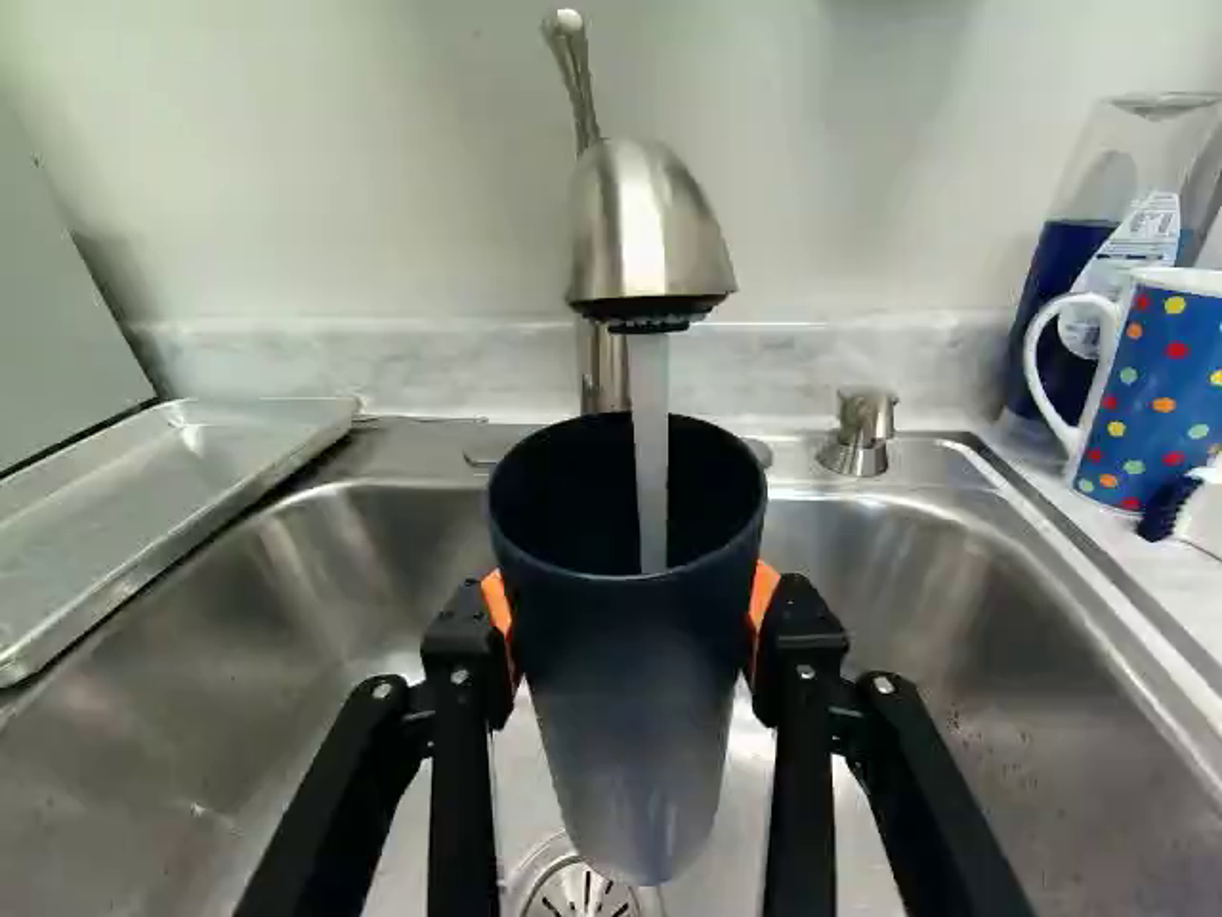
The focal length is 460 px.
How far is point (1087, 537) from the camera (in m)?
0.284
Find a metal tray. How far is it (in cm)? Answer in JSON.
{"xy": [182, 478], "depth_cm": 38.7}
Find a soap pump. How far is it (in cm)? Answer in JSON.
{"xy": [860, 428], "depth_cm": 34.7}
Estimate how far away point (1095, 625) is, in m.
0.232
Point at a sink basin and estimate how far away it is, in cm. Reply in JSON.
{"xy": [917, 631], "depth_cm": 33.5}
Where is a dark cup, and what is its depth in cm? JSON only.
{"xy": [621, 707], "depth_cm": 11.2}
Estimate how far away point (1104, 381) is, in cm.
28.6
